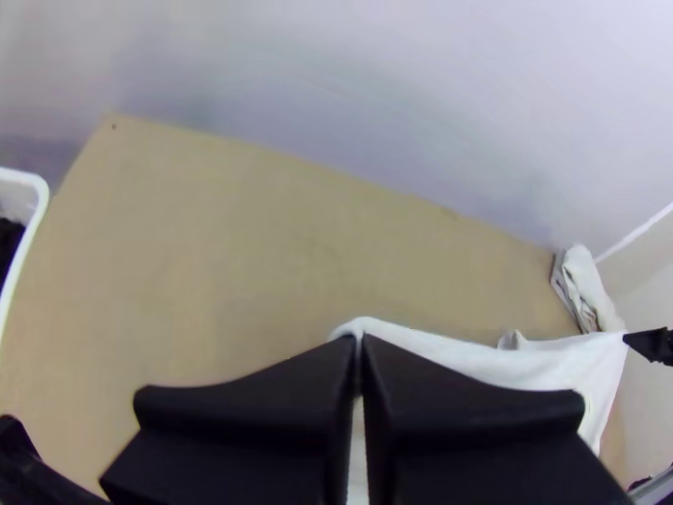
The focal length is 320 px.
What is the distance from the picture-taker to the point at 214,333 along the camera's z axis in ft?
0.942

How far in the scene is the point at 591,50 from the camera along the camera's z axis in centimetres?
34.2

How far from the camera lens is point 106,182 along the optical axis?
0.308 metres

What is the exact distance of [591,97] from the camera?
424mm

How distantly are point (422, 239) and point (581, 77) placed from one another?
441mm

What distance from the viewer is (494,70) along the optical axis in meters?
0.421

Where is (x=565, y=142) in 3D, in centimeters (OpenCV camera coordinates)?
(48.5, -24.0, 53.2)

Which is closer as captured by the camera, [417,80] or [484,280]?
[417,80]

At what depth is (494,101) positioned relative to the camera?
0.473m

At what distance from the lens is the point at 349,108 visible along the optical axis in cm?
49.7

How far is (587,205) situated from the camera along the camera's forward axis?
703mm

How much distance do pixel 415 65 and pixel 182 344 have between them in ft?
1.589

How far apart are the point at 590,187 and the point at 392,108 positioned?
59.4 centimetres

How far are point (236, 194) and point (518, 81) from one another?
1.599 feet

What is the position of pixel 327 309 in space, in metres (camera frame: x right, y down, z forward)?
(-0.010, 0.063, 0.356)

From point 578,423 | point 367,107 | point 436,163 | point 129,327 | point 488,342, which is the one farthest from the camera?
point 436,163

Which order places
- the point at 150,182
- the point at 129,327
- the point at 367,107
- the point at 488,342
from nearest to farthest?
the point at 129,327, the point at 150,182, the point at 488,342, the point at 367,107

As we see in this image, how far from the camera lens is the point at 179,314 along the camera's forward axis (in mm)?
281

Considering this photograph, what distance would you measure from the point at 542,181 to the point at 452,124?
0.306 meters

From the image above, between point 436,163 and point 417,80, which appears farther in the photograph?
point 436,163

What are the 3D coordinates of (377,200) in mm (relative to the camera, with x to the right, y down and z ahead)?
(63, -81, 493)

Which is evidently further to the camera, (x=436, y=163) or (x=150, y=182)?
(x=436, y=163)

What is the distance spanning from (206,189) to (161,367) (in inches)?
8.55
